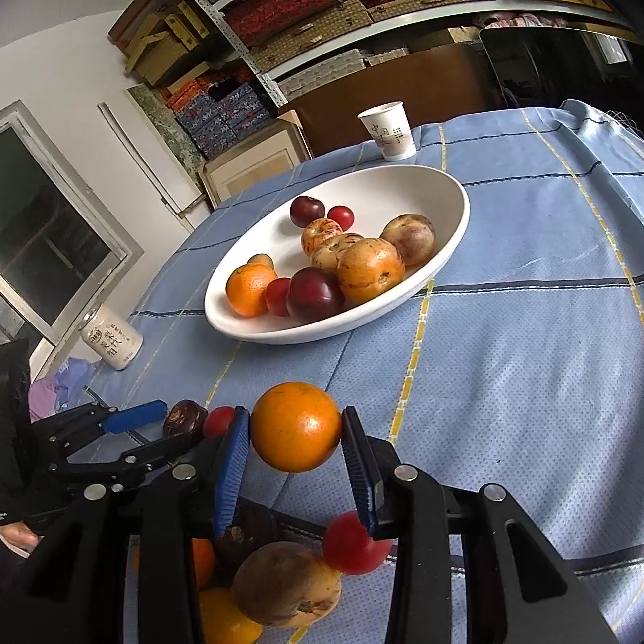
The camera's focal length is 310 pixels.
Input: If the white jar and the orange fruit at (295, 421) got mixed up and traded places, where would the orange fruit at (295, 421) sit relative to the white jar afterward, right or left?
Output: left
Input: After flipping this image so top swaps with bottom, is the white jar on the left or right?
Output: left
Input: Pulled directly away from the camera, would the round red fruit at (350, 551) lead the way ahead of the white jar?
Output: no
